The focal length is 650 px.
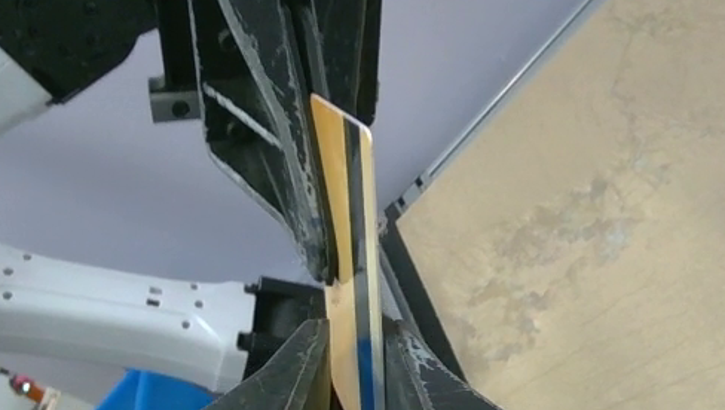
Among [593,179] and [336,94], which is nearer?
[336,94]

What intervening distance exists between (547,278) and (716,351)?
5.48 inches

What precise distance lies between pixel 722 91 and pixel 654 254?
0.127m

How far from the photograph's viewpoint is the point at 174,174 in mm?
690

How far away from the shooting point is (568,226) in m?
0.484

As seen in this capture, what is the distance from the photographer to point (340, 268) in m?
0.155

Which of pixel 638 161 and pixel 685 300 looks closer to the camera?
pixel 685 300

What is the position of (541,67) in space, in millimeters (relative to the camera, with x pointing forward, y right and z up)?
(630, 174, 133)

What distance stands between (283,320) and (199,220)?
0.320 meters

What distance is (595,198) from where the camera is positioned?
477 millimetres

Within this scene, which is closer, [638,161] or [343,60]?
[343,60]

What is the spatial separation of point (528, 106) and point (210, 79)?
45.6 cm

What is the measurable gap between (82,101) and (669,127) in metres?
0.526

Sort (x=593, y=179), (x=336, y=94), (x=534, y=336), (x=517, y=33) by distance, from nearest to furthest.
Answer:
1. (x=336, y=94)
2. (x=534, y=336)
3. (x=593, y=179)
4. (x=517, y=33)

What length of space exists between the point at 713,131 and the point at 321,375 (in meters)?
0.405

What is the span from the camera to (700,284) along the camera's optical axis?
1.229ft

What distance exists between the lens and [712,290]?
36.8cm

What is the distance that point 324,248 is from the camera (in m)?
0.156

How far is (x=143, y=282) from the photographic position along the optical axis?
0.427m

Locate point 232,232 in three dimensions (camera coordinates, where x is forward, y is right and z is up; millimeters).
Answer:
(740, -149, -32)

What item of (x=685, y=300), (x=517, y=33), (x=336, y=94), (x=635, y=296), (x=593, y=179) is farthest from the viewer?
(x=517, y=33)

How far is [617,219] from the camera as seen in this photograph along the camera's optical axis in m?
0.451

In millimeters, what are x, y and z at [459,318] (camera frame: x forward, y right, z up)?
(521, 79, -92)
